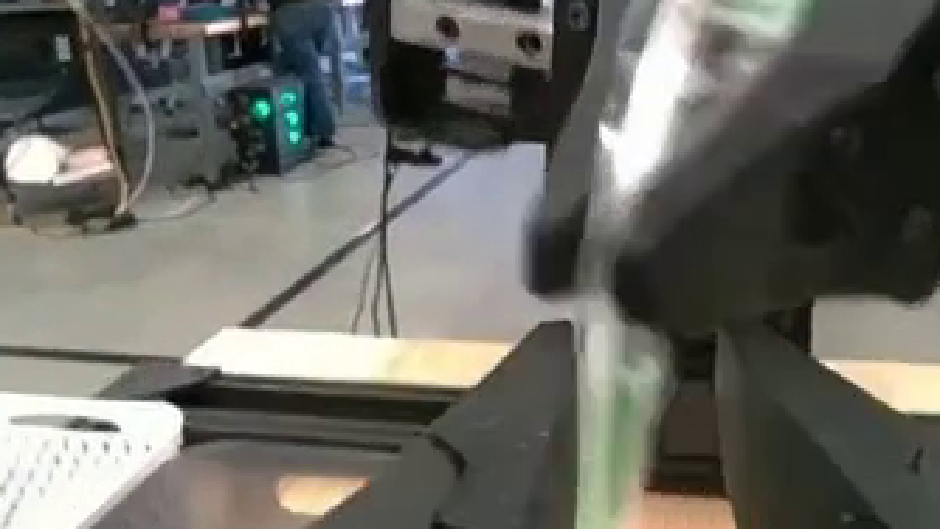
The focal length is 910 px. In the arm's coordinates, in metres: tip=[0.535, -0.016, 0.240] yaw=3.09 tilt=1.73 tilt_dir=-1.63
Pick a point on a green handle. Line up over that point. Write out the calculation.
Green handle: at (617, 392)
Going straight down, the gripper lands at: (640, 351)
Offset right in the picture ≈ -0.002 m
Offset up in the picture ≈ 0.006 m (measured parallel to the ground, though from here the point appears below the landing spot)
Picture right, in the arm's axes = (cos(yaw), sin(yaw)) = (cos(3.09), sin(3.09)) = (-0.999, 0.052)
Picture up, in the arm's axes = (-sin(yaw), cos(yaw)) = (-0.052, -0.999)
Move = offset right × picture right + offset up × picture up = -0.002 × (-0.999, 0.052) + 0.006 × (-0.052, -0.999) = (0.002, -0.006) m
Goal = tip + move = (0.535, -0.016) + (0.002, -0.006) = (0.537, -0.022) m
Length of the move = √(0.002² + (-0.006)²) = 0.006 m
Lined up already (within 0.02 m)? 0.006 < 0.02, so yes
